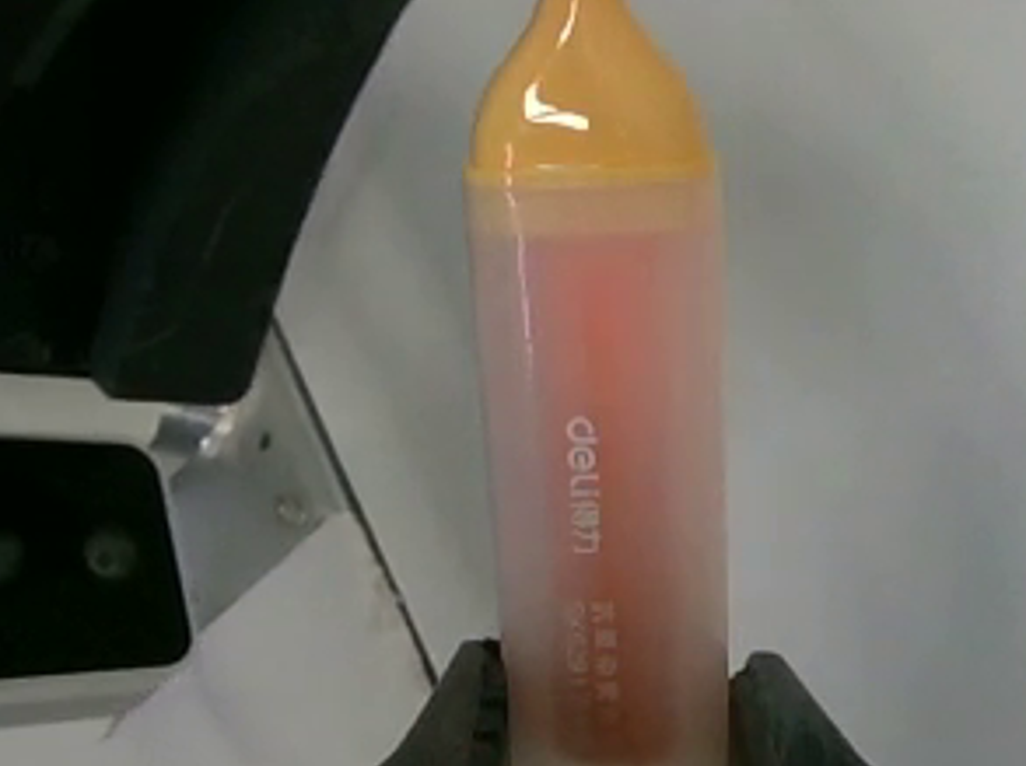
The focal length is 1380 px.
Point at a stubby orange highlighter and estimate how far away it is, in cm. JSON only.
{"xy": [597, 211], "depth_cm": 12.1}
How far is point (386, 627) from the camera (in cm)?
44.3
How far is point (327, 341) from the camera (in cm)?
48.0
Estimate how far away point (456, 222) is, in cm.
45.8
